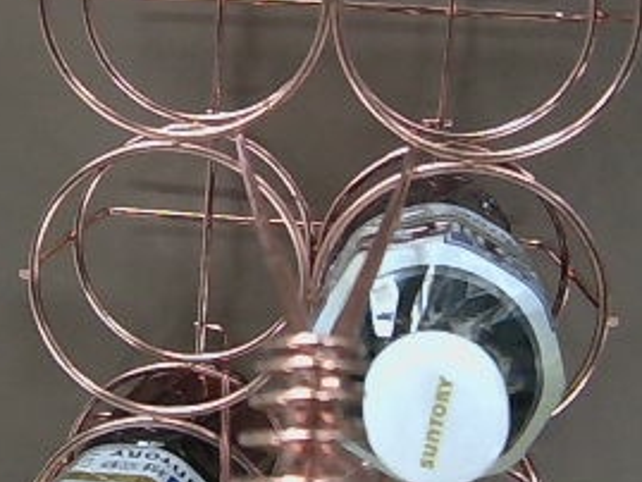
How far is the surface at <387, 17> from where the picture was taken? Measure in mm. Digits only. 436
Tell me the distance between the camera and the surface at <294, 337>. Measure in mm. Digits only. 319
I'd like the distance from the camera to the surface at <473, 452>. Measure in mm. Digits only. 290
